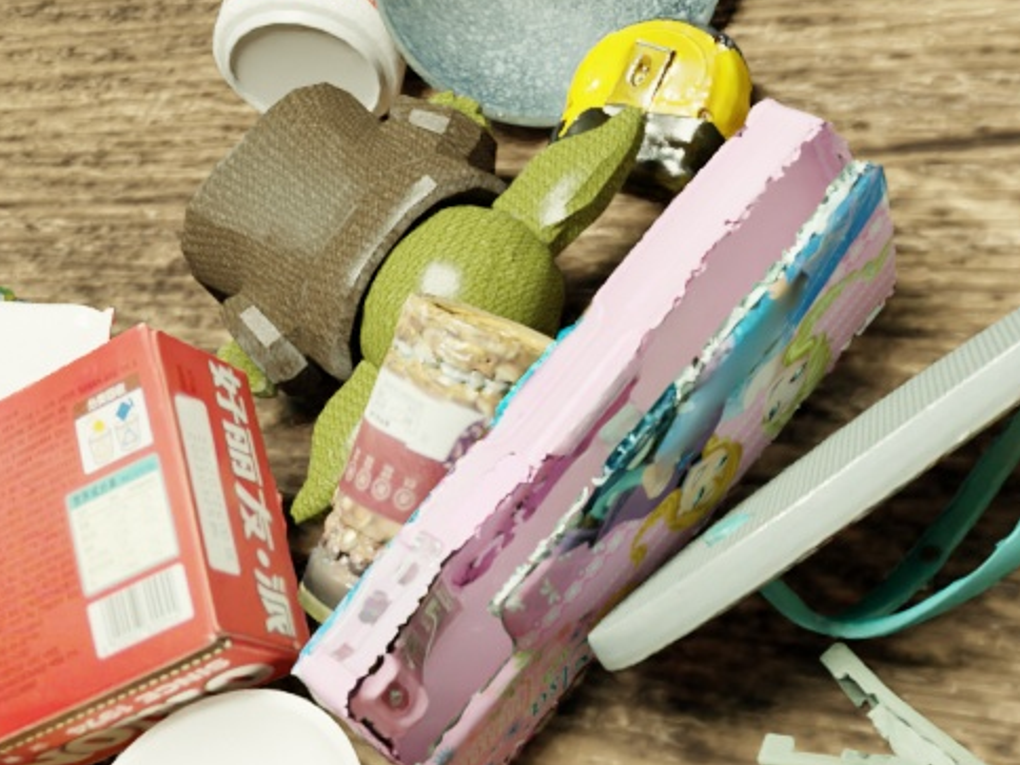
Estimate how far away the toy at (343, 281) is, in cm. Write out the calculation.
Edge pixels: (187, 209), (606, 209)
True size ≈ 15.0 cm
Size in the image = 606 - 187 = 419 px
Focal length ≈ 1930 px
Depth = focal length · true size / size in the image = 1930 · 15.0 / 419 = 69.1 cm
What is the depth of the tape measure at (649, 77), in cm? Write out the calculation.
Edge pixels: (724, 34), (639, 185)
True size ≈ 6.2 cm
Size in the image = √((724 - 639)² + (185 - 34)²) = 173 px
Depth = focal length · true size / size in the image = 1930 · 6.2 / 173 = 69.2 cm
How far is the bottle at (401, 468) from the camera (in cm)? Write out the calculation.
Edge pixels: (525, 326), (309, 614)
True size ≈ 11.4 cm
Size in the image = √((525 - 309)² + (614 - 326)²) = 360 px
Depth = focal length · true size / size in the image = 1930 · 11.4 / 360 = 61.1 cm
